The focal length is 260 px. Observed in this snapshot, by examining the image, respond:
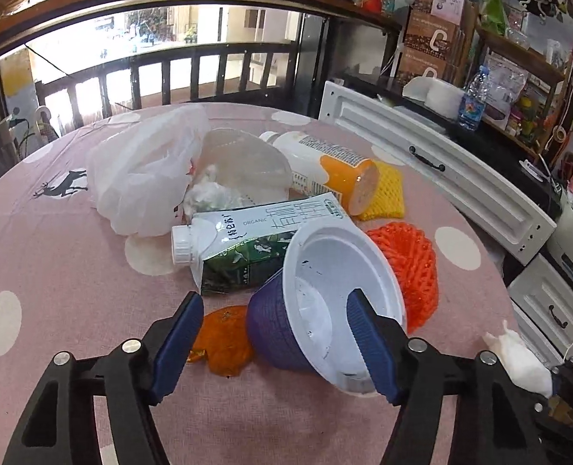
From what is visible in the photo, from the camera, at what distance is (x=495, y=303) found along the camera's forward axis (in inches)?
8.33

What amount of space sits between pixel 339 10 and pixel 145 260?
883 mm

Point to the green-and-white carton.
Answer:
(258, 247)

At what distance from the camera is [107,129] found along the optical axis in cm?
36.5

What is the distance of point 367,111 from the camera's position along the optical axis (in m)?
0.679

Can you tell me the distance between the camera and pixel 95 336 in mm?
144

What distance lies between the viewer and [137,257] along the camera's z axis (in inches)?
7.92

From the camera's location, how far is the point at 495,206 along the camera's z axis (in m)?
0.493

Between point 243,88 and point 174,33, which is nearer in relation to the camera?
point 174,33

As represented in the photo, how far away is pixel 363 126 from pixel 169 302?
717 mm

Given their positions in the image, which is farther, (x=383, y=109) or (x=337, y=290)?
(x=383, y=109)

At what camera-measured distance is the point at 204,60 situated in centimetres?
97.7

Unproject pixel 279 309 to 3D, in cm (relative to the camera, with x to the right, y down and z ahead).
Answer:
(-0.3, 3.4, 11.2)

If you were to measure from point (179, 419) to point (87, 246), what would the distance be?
0.178 metres

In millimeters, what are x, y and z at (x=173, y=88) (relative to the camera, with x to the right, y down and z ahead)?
(-511, -660, 989)

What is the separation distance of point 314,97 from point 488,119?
93.2 centimetres

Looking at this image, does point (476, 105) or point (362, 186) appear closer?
point (362, 186)

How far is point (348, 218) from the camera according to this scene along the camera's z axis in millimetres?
198

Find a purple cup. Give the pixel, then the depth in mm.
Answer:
(296, 324), 96 mm
